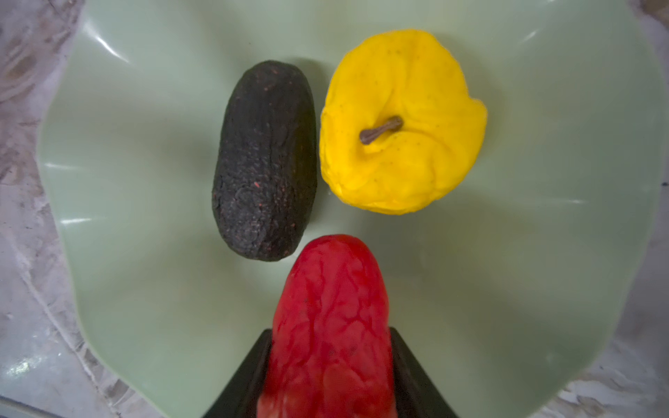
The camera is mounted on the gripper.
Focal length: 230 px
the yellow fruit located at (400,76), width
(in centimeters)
about 5.9 cm
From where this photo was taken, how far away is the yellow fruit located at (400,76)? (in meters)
about 0.080 m
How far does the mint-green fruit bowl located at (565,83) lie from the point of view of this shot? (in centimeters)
about 8.6 cm
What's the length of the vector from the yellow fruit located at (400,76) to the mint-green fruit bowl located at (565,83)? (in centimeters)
about 6.2 cm
